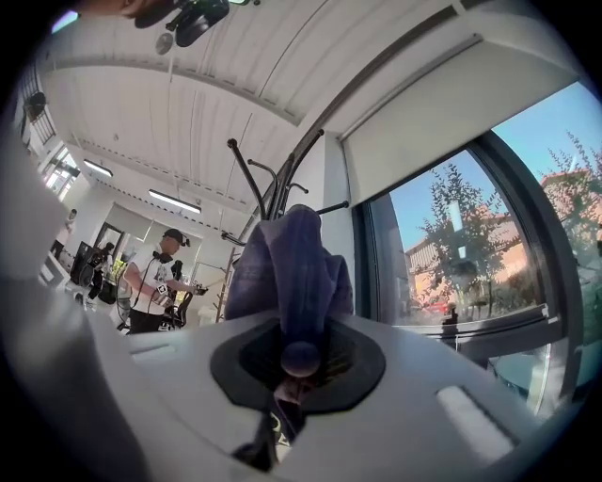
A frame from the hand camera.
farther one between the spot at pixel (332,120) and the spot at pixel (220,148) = spot at pixel (220,148)
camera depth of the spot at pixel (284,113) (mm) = 1116
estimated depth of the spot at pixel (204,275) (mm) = 3040
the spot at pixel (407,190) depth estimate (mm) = 583
